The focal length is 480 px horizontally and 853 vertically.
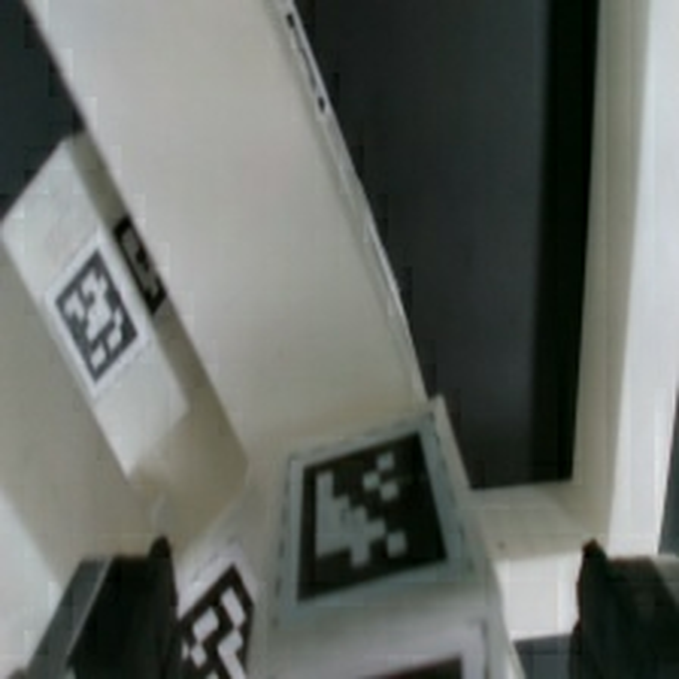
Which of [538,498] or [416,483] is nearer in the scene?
[416,483]

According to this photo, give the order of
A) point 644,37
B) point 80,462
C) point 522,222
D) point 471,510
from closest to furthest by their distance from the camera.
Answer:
point 471,510
point 80,462
point 644,37
point 522,222

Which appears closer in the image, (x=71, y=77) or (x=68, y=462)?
(x=71, y=77)

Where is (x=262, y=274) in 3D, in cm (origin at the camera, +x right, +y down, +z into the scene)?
(-1.4, -0.6, 8.3)

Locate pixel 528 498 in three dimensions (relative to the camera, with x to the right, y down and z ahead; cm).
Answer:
(7.7, 3.9, 20.0)

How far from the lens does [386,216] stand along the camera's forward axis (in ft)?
0.603

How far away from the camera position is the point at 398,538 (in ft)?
0.208

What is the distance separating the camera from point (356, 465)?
0.076 metres

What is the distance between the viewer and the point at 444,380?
0.647 ft

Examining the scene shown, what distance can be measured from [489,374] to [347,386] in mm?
126

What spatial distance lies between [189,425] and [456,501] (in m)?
0.120

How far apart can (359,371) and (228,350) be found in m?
0.023

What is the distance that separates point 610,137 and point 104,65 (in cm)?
16.2

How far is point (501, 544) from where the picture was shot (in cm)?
18.3

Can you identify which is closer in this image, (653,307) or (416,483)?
(416,483)

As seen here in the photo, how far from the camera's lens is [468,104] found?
176mm

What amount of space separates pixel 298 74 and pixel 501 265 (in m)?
0.130

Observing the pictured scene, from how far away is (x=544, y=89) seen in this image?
176 millimetres

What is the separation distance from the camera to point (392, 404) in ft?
0.286

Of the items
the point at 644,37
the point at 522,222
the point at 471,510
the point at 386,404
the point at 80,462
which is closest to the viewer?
the point at 471,510

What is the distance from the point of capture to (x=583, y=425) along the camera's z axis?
19.5 centimetres

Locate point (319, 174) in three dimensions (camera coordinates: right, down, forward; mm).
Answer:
(-4, -15, 80)
